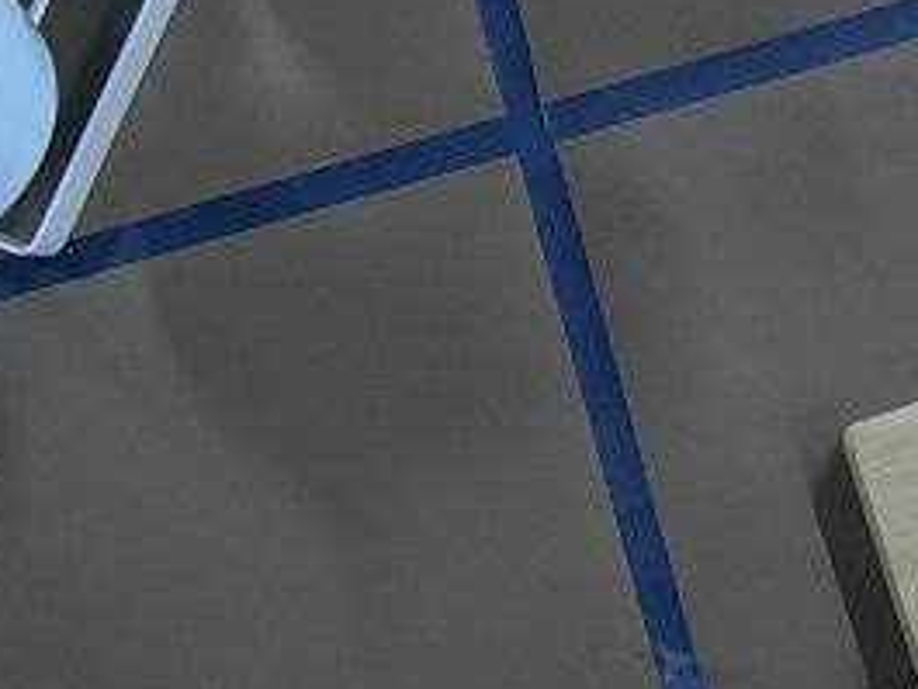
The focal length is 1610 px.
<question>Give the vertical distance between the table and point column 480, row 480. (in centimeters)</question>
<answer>Its height is 0.0 centimeters.</answer>
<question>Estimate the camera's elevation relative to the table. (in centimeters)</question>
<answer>The camera is at 38.5 centimeters.</answer>
